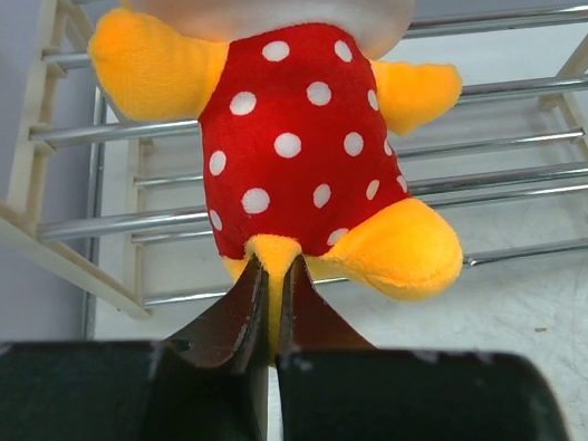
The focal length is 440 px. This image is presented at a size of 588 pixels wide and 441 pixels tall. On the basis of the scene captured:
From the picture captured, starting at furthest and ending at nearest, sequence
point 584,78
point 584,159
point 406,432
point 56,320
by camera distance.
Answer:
point 584,159, point 56,320, point 584,78, point 406,432

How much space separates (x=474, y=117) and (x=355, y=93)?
38.1 centimetres

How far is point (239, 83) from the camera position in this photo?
0.444 ft

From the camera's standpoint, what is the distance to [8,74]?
1.067 ft

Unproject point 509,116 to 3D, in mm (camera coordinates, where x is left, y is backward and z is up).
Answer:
(-235, -472, 113)

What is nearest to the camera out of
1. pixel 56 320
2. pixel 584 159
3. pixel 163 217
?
pixel 163 217

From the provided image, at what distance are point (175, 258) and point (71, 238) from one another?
7.53 inches

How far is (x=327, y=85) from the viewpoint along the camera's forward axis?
137 mm

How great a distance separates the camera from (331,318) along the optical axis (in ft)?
0.296

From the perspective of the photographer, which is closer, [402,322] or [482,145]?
[402,322]

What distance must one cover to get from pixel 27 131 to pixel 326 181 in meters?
0.195

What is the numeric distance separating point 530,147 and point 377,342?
0.266 meters

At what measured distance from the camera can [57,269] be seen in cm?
25.8

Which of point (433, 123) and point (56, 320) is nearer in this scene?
point (56, 320)

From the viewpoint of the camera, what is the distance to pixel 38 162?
240 mm

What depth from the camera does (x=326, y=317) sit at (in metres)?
0.091

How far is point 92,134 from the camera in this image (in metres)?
0.249

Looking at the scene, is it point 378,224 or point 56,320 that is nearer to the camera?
point 378,224

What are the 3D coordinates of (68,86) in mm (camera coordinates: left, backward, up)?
(237, -459, 141)

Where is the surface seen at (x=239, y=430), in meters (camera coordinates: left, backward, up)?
(0.008, -0.061, -0.029)

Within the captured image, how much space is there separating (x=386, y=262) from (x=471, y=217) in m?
0.320

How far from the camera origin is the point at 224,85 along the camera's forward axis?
13.7cm

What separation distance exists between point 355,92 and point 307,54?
0.020 meters
